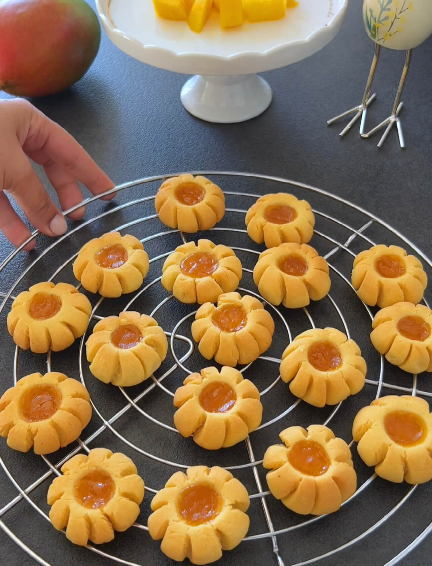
- I want the depth gap: how far behind pixel (x=66, y=339) is the wire bird leg at (x=394, y=110) in inches? Just the number.
= 5.3
- Report the depth value at the flower-shaped cookie at (x=95, y=497). [inches] Just the number.
= 16.9
- Which is closest to the camera between the glossy jam center at (x=199, y=504) and pixel (x=172, y=111)?
= glossy jam center at (x=199, y=504)
- Depth reading at pixel (x=347, y=70) in inches? Just the number.
= 26.4
- Need depth of pixel (x=332, y=100) from the camera. [inches] Just the number.
= 25.4
- Estimate how far the flower-shaped cookie at (x=95, y=497) lies from the wire bird leg at (x=394, y=110) in the physical scene. [inches] Just the number.
= 13.9
